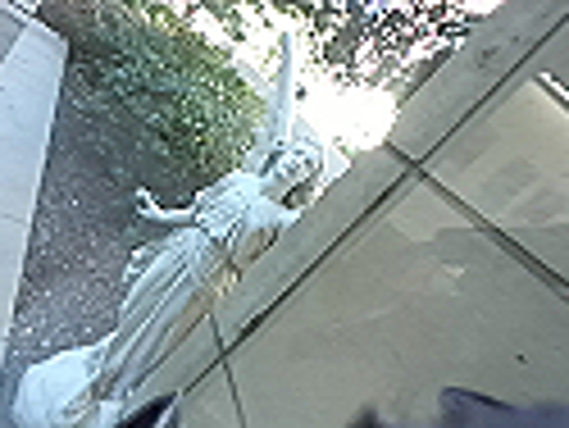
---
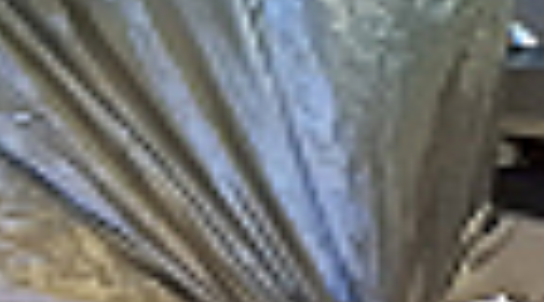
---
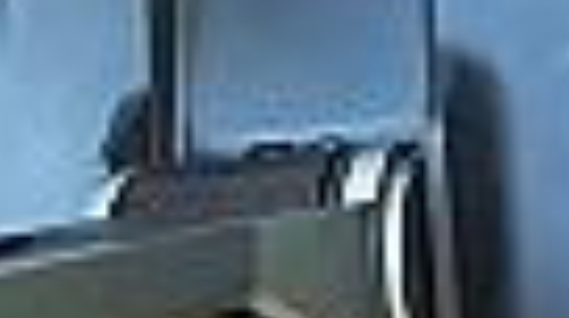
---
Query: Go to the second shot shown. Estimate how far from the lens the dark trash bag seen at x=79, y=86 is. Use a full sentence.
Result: The depth of the dark trash bag seen at x=79, y=86 is 13.1 cm.
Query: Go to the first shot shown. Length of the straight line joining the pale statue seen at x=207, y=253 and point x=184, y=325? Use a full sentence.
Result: The vector from the pale statue seen at x=207, y=253 to point x=184, y=325 has a length of 22.8 cm.
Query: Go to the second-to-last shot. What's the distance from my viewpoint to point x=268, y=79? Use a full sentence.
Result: Seen from the camera, point x=268, y=79 lies at a depth of 13.3 cm.
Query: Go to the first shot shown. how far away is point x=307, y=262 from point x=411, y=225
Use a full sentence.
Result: The vector from point x=411, y=225 to point x=307, y=262 has a length of 15.5 cm.
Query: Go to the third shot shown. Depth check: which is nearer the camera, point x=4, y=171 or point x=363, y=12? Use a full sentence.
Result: Between point x=4, y=171 and point x=363, y=12, the one more in the foreground is point x=363, y=12.
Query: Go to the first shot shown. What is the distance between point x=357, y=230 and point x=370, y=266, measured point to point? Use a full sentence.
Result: The real-world distance between point x=357, y=230 and point x=370, y=266 is approximately 5.4 cm.
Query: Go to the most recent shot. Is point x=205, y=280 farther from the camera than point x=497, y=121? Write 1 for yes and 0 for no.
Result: 0
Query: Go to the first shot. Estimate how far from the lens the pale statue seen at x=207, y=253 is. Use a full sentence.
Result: The distance from the camera to the pale statue seen at x=207, y=253 is 108.4 cm.
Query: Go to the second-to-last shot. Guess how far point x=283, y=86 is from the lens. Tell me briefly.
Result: The depth of point x=283, y=86 is 13.3 cm.
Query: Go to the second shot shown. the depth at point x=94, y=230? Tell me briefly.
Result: Point x=94, y=230 is at a depth of 13.0 cm.
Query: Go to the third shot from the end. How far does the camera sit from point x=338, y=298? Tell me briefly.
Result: Point x=338, y=298 has a depth from the camera of 56.2 cm.
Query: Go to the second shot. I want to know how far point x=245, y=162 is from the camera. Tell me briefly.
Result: Point x=245, y=162 appears at a camera distance of 13.0 cm.
